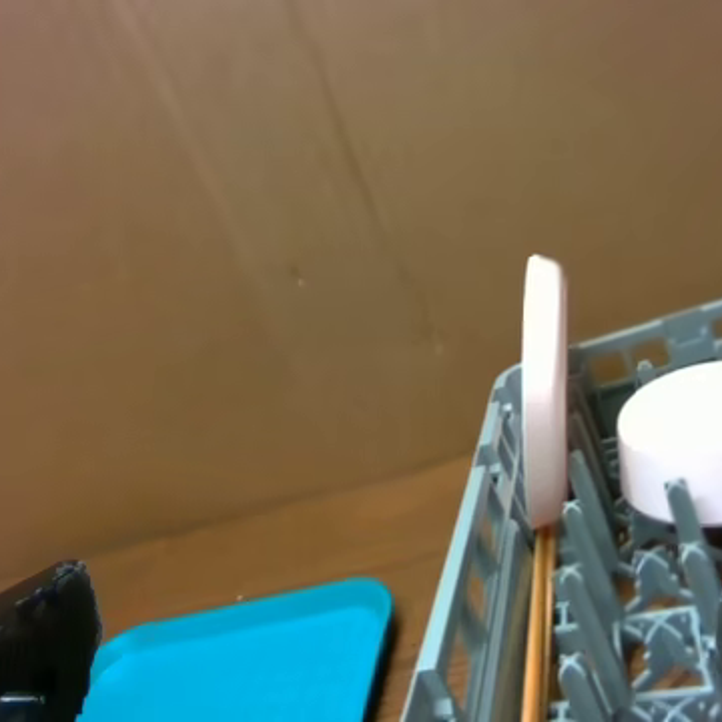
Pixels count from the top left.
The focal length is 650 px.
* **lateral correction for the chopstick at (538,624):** right
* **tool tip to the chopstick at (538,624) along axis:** 19.2 centimeters
